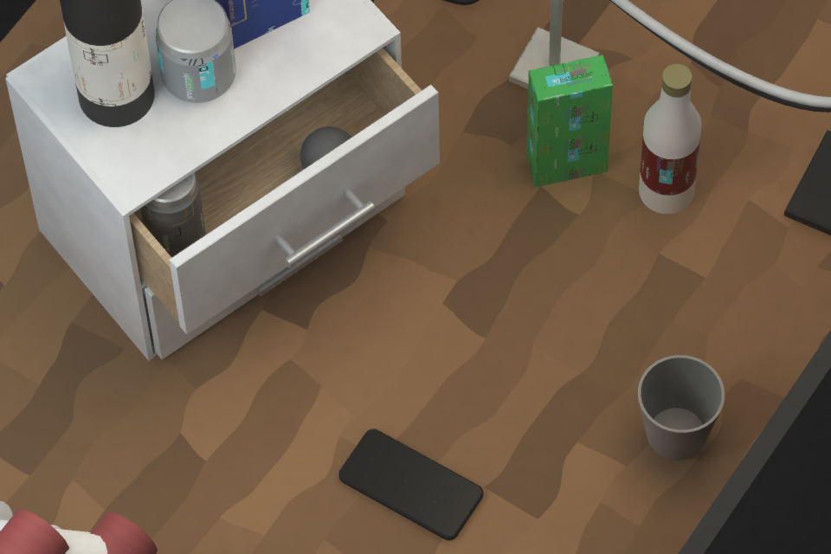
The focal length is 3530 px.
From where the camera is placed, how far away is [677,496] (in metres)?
3.63

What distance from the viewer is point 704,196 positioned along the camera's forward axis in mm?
3802

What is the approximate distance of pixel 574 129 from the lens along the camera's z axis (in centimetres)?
372.2

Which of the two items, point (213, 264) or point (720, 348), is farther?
point (720, 348)

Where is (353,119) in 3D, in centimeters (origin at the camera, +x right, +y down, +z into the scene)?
(-6.4, -16.4, 366.9)

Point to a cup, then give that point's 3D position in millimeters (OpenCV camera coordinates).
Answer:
(679, 405), at (275, 134, 3673)

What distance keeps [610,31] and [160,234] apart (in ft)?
2.11

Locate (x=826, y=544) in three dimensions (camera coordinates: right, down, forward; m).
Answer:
(0.455, 0.296, 3.917)

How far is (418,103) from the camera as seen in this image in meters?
3.52

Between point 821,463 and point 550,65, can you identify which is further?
point 550,65

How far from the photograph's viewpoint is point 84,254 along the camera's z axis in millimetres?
3684

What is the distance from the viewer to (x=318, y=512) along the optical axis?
142.92 inches

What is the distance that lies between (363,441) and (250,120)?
0.38m

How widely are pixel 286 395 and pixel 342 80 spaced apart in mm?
334

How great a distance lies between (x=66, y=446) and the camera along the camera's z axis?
3.67 m

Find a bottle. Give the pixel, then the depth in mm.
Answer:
(670, 145), 3670 mm

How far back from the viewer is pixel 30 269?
3772 millimetres

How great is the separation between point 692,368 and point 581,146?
0.29 metres
